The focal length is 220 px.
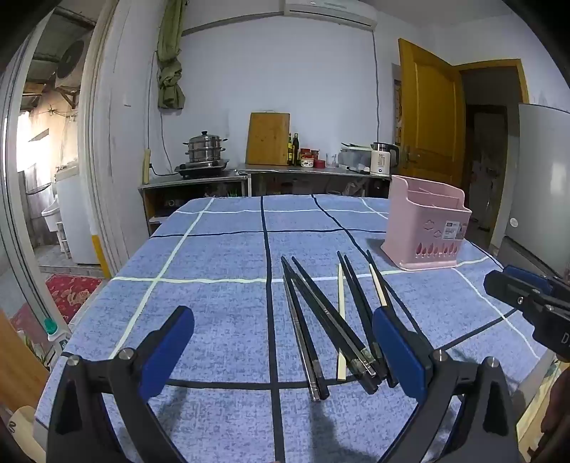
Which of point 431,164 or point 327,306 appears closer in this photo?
point 327,306

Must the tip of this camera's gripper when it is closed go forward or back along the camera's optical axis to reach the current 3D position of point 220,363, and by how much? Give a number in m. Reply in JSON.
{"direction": "forward", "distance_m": 0.039}

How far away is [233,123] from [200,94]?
401 mm

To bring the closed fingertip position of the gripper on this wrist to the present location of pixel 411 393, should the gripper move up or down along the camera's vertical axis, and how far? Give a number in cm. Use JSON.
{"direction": "down", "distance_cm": 1.9}

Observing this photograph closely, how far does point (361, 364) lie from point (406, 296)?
133mm

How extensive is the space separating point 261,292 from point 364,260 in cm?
17.9

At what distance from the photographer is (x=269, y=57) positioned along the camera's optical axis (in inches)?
51.16

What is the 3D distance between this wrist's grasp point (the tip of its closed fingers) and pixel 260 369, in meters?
0.084

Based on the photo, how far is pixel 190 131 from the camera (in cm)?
149.7

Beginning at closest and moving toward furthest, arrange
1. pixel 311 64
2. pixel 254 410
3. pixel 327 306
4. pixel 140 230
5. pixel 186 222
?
1. pixel 254 410
2. pixel 327 306
3. pixel 186 222
4. pixel 140 230
5. pixel 311 64

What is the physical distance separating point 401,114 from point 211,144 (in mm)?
1472

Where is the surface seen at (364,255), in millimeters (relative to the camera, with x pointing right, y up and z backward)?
(141, -18, -355)

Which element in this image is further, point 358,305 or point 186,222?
point 186,222

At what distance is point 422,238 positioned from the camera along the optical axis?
0.294 metres

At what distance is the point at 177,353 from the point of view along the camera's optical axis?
79 millimetres

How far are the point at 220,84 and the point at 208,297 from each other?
1.793 meters

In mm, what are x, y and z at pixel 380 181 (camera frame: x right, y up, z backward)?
(803, 514, -1607)

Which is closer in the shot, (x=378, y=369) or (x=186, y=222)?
(x=378, y=369)

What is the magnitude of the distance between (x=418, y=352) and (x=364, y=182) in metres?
1.816

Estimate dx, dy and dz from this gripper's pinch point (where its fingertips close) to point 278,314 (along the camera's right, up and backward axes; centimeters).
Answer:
(-0.3, -4.2, -10.2)

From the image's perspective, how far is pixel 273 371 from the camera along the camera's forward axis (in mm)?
166

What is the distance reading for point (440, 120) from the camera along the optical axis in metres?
1.257

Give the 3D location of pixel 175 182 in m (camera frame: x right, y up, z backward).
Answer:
(-0.656, 0.383, -1.203)

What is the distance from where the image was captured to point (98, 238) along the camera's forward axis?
97.9 centimetres

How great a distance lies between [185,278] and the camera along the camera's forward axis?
284 millimetres

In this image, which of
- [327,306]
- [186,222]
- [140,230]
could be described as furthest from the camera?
[140,230]

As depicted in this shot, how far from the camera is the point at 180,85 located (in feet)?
4.275
